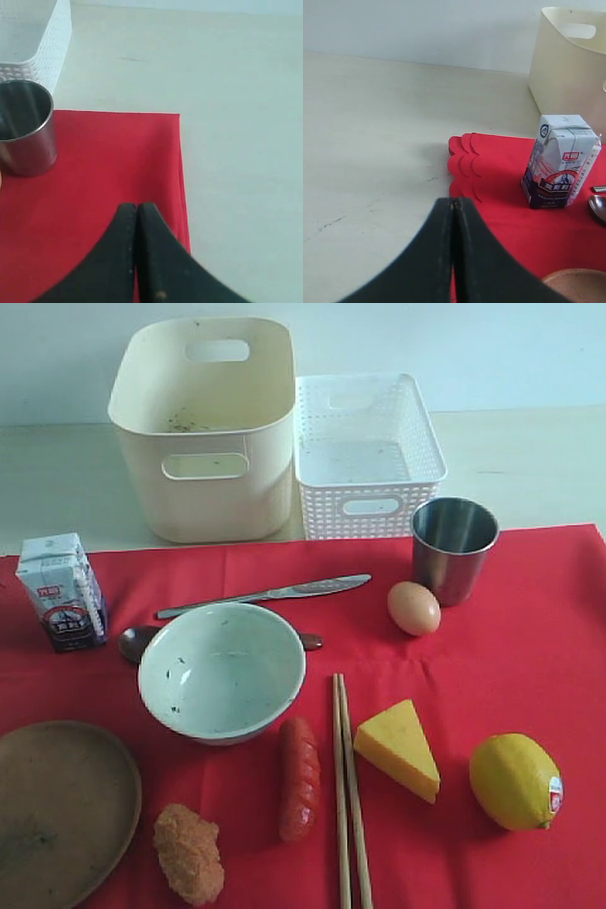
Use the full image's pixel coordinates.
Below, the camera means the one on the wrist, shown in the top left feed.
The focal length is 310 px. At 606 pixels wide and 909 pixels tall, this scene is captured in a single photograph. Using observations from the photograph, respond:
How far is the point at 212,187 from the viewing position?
0.348 m

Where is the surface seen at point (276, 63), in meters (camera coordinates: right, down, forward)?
(0.186, -0.131, 0.472)

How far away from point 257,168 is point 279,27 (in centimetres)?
29.3

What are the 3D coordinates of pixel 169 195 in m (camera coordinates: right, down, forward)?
(0.018, 0.045, 0.322)

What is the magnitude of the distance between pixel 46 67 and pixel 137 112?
125 millimetres

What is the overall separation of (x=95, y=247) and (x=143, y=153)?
0.269 m

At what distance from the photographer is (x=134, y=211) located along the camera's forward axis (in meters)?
0.108

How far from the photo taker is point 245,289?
291 mm

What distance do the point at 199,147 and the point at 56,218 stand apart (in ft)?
0.594

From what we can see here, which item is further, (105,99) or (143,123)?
(105,99)

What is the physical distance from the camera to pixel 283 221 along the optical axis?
0.330m

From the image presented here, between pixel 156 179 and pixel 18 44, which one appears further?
pixel 18 44

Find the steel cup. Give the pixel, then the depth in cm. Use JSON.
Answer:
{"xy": [15, 126], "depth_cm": 34.3}

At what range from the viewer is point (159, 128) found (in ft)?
1.206

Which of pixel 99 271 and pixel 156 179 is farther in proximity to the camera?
pixel 156 179

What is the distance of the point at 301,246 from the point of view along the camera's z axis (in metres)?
0.317

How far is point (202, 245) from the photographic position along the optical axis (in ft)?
1.021

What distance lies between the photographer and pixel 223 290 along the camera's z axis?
68 mm
